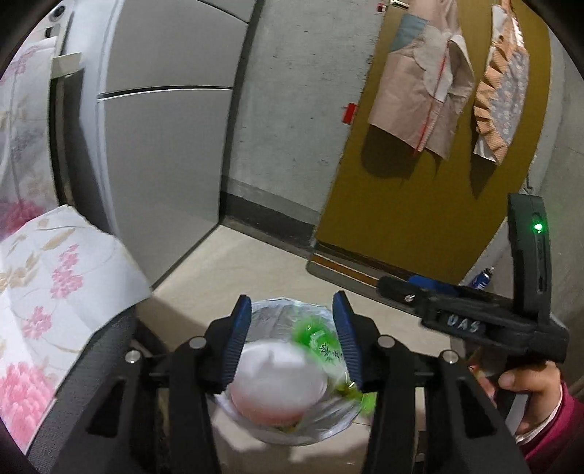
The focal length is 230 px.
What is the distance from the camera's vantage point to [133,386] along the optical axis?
0.048 meters

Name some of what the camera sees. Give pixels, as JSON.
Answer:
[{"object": "floral cloth", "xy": [55, 292]}]

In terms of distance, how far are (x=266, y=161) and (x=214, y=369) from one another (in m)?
0.876

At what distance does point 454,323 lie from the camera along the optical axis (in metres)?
0.103

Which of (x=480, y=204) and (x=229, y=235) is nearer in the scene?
(x=480, y=204)

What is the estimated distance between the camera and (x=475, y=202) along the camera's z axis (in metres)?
0.625

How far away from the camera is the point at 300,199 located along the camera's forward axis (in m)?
0.902

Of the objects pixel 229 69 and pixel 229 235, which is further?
pixel 229 235

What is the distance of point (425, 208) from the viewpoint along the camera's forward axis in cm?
70.6

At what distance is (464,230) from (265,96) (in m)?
0.926

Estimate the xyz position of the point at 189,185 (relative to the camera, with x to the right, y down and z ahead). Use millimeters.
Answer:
(-329, -197, 660)

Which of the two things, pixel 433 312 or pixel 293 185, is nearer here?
pixel 433 312

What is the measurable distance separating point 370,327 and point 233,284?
726mm

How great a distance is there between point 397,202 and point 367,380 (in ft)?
2.549

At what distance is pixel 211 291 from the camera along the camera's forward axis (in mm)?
719

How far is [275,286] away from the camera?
80.8 centimetres

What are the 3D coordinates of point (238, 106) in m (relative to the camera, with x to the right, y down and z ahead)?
(-0.205, -0.546, 0.746)

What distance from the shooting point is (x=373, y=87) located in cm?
53.1
